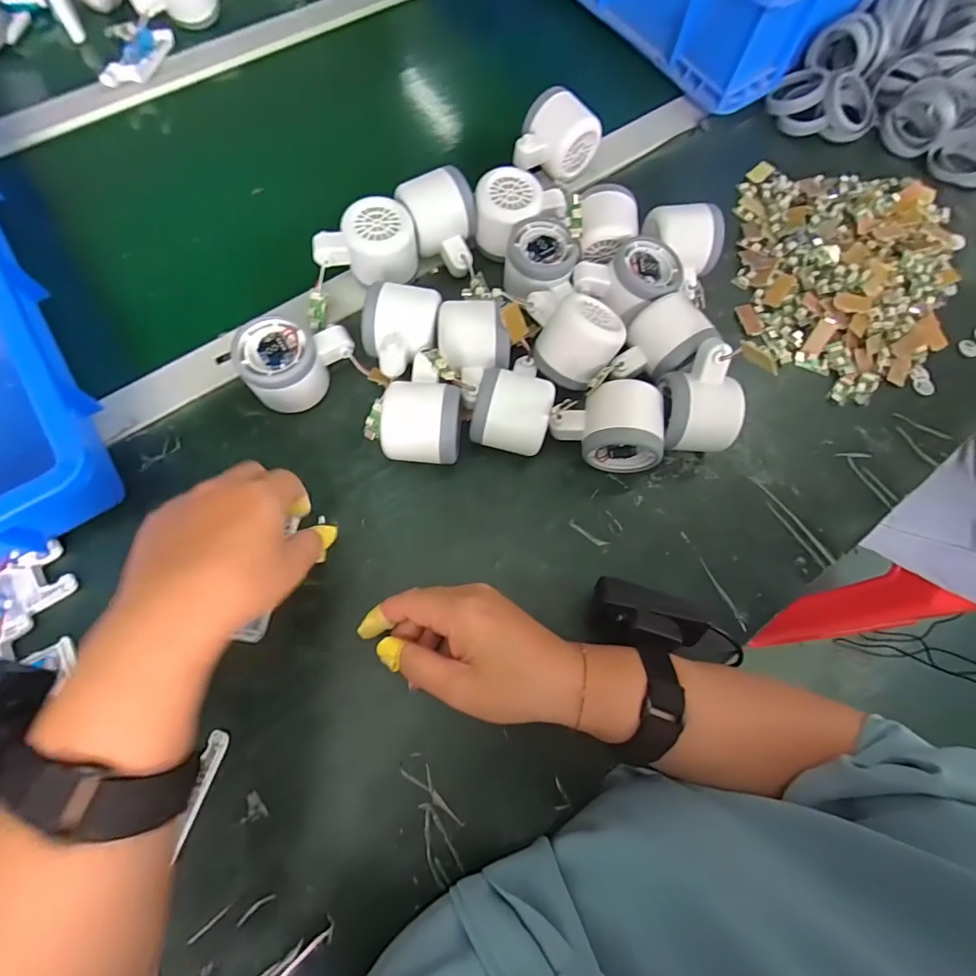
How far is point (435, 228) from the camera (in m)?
0.382
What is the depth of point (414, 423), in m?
0.325
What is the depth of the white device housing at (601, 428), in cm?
36.4
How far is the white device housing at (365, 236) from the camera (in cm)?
39.9
